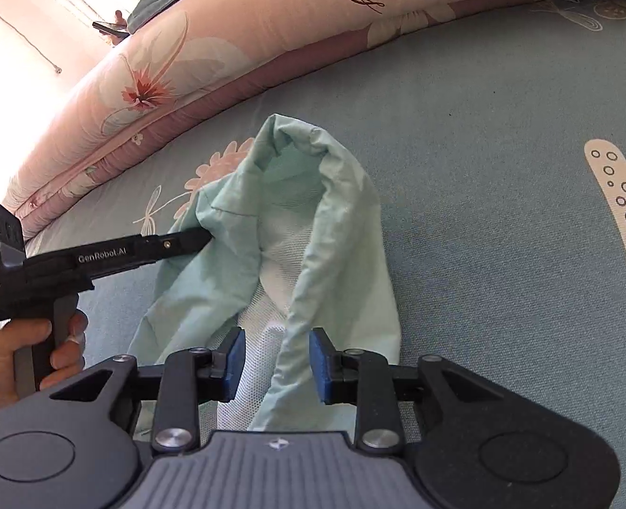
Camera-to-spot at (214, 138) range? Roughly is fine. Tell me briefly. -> Close to 47 cm.
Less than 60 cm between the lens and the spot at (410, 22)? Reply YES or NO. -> YES
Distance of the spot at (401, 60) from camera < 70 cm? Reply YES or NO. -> YES
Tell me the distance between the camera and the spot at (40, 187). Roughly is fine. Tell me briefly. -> Close to 68 cm.
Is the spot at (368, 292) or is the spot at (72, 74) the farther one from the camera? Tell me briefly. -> Looks like the spot at (72, 74).
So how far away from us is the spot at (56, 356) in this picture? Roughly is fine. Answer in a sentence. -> I'd estimate 20 cm.
